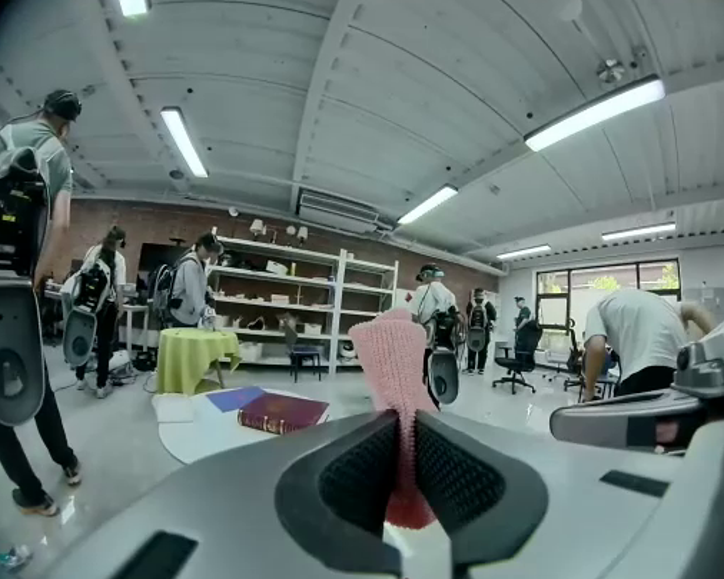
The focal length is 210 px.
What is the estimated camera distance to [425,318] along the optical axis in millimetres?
1774

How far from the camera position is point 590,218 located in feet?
7.127

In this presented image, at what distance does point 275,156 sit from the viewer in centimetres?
260.1

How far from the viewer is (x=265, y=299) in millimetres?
3429

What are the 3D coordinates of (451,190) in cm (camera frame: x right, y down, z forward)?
(98.9, -116.1, 224.3)

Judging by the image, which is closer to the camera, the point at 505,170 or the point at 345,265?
the point at 505,170

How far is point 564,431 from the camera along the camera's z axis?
0.310 feet

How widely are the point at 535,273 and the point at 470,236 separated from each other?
2.231 metres

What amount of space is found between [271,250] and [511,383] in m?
4.398

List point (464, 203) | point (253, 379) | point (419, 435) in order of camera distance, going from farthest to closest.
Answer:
1. point (464, 203)
2. point (253, 379)
3. point (419, 435)

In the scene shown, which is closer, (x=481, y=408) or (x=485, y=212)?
(x=481, y=408)

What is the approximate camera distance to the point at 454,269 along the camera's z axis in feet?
15.621

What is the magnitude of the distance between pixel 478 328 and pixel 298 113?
3.847 meters

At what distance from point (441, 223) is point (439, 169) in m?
1.450

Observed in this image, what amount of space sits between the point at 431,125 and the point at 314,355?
120.96 inches

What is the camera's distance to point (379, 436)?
0.270ft

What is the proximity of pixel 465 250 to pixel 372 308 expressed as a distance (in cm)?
247.1

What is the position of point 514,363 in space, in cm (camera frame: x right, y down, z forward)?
(225.3, 111.6, 261.6)

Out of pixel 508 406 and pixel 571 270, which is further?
pixel 571 270

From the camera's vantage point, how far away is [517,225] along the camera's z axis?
10.517ft

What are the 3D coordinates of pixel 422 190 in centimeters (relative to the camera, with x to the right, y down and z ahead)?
(85.1, -147.1, 296.1)

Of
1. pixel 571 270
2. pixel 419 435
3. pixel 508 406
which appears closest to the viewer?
pixel 419 435

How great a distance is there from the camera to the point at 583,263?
3408mm
